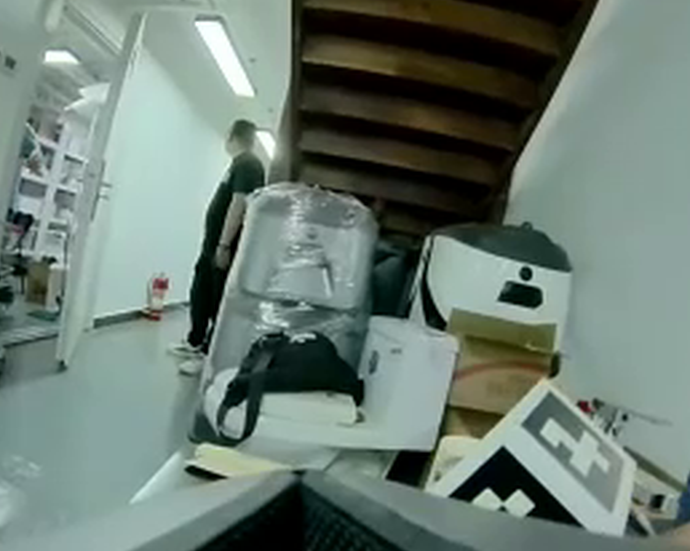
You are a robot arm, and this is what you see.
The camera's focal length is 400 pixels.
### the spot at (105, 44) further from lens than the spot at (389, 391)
yes

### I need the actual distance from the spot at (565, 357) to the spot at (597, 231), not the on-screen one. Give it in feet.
1.7

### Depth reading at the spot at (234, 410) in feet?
3.2

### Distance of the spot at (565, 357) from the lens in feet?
5.0

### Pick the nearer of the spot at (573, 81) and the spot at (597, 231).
spot at (597, 231)

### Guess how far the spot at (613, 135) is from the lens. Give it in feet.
4.7

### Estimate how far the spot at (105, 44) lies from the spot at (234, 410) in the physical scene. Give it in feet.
7.9

